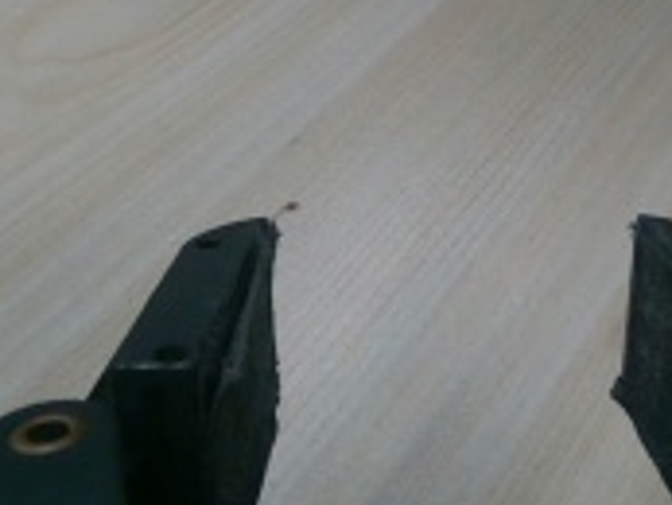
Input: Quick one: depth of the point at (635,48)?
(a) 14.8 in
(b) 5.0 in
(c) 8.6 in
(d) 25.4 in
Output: c
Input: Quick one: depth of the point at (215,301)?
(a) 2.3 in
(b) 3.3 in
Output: b
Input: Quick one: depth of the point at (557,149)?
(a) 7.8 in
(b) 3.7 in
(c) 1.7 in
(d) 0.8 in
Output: a
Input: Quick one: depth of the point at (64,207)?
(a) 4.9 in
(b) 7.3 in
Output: b
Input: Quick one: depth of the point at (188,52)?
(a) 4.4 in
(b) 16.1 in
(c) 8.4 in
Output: c
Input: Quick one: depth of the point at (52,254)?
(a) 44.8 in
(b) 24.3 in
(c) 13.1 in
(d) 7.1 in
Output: d
